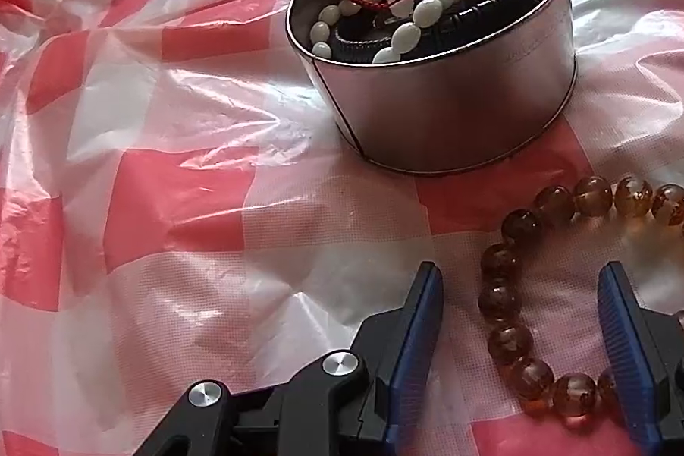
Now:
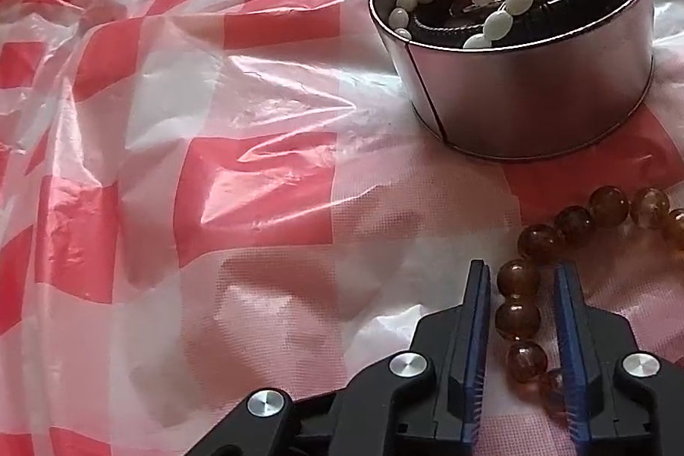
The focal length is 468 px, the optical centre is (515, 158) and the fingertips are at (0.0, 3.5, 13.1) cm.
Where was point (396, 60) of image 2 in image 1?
[310, 75]
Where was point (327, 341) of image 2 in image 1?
[238, 346]
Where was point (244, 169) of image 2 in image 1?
[174, 182]
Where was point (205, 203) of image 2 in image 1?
[136, 214]
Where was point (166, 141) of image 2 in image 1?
[101, 153]
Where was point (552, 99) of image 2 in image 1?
[462, 112]
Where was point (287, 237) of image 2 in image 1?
[207, 247]
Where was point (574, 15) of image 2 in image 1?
[483, 26]
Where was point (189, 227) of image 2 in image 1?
[120, 237]
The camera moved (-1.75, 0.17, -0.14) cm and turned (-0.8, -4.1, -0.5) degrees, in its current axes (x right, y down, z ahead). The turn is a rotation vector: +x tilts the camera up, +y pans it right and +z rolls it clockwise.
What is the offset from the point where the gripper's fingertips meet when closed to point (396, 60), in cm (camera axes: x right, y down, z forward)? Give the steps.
In image 1: (310, 75)
Lens distortion: too large to triangulate
Depth ≈ 14.5 cm
Right of the camera ≈ -3.8 cm
Down from the camera ≈ -3.2 cm
From the fingertips = (right, down, depth) − fingertips = (-3.8, -3.2, 14.5) − (0.0, 3.5, 13.1) = (-3.8, -6.7, 1.4) cm
Between the fingers? no
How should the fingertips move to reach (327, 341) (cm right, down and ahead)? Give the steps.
In image 1: (238, 346)
Lens distortion: too large to triangulate
Depth ≈ 11.1 cm
Right of the camera ≈ -5.0 cm
Down from the camera ≈ 4.9 cm
From the fingertips = (right, down, depth) − fingertips = (-5.0, 4.9, 11.1) − (0.0, 3.5, 13.1) = (-5.0, 1.4, -2.0) cm
Between the fingers? no
